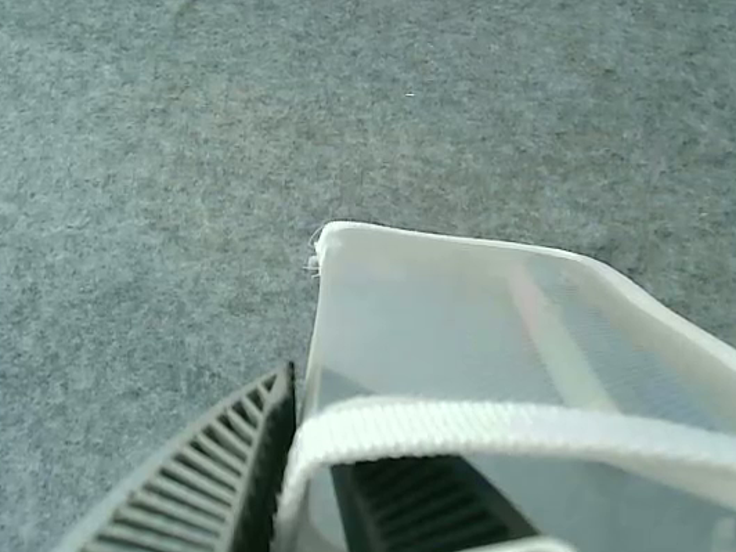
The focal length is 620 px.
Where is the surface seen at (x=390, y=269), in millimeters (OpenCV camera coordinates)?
(11, -3, 289)

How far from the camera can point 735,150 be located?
33.1cm

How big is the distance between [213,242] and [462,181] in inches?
5.12

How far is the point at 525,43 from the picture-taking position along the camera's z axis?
37.2 cm

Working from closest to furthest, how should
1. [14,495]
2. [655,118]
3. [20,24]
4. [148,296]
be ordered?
[14,495] < [148,296] < [655,118] < [20,24]

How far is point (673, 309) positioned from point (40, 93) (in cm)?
35.5

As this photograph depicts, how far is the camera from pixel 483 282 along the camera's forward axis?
0.28m

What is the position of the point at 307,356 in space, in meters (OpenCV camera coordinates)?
(-0.027, 0.036, 0.275)

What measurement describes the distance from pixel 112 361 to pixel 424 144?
0.19 m

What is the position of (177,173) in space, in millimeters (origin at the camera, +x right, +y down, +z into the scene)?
(-100, -54, 329)

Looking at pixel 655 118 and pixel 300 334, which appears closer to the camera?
pixel 300 334

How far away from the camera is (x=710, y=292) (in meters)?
0.29

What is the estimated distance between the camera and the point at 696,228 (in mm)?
307

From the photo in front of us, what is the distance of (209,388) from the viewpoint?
0.27 meters

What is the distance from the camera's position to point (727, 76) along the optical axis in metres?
0.36

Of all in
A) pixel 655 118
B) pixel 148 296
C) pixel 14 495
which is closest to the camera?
pixel 14 495

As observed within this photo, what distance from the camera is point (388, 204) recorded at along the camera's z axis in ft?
1.04

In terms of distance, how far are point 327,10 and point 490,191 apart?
0.17 meters

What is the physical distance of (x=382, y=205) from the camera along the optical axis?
0.32 m

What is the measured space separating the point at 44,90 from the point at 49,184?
0.07 metres

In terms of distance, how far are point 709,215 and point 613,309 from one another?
81 mm

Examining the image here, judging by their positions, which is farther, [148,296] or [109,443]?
[148,296]

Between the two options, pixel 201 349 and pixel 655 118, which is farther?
pixel 655 118
